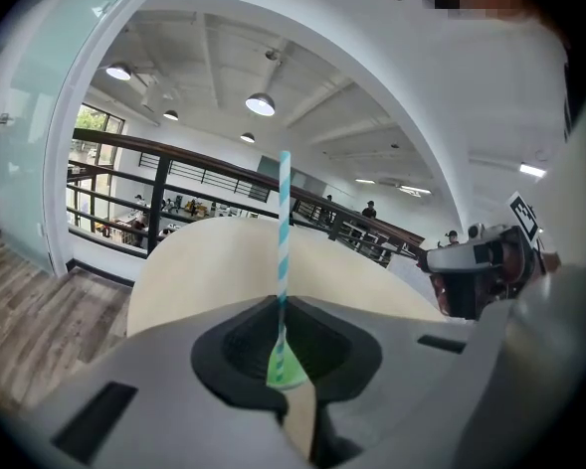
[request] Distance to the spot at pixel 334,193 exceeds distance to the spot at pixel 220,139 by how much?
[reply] Roughly 2.87 meters.
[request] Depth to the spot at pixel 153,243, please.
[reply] Somewhere near 0.76 meters.
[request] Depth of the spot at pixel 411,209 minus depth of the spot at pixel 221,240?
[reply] The spot at pixel 411,209 sits 5.73 meters further back.
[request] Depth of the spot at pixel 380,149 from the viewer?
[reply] Roughly 4.48 meters from the viewpoint.
